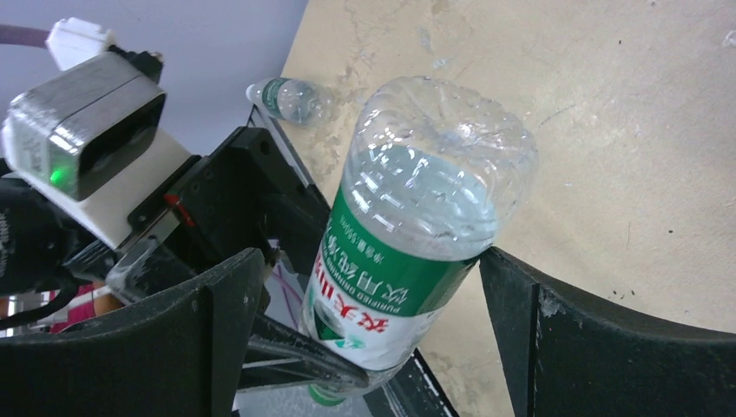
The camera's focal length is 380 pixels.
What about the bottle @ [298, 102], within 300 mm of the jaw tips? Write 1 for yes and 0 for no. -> 0
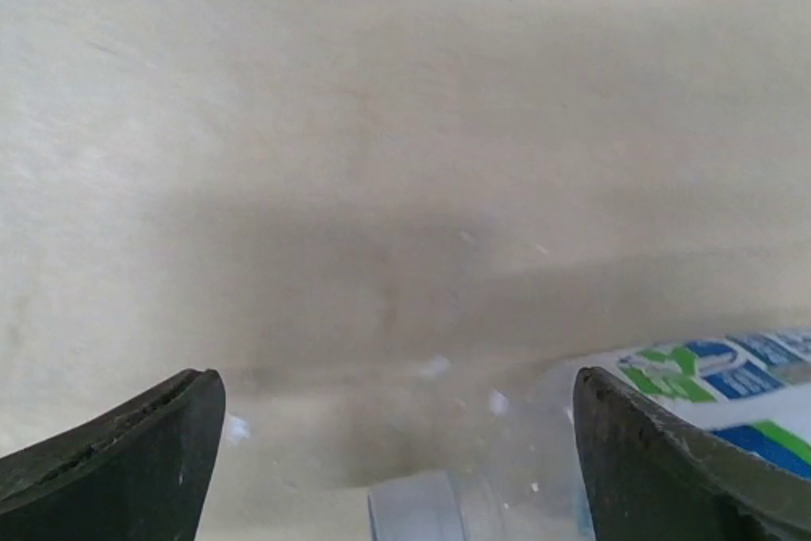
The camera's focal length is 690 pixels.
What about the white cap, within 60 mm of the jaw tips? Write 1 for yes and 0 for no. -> 1
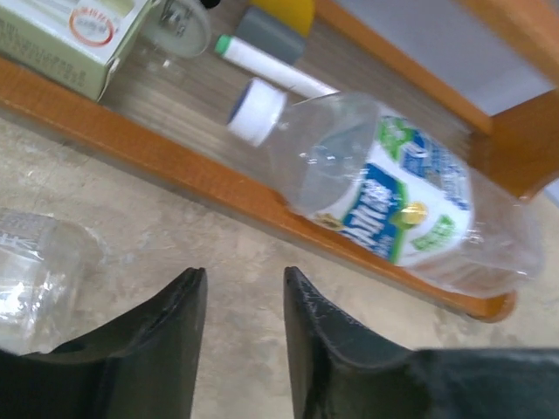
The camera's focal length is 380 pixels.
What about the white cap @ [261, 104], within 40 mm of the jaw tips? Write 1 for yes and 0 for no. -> 0
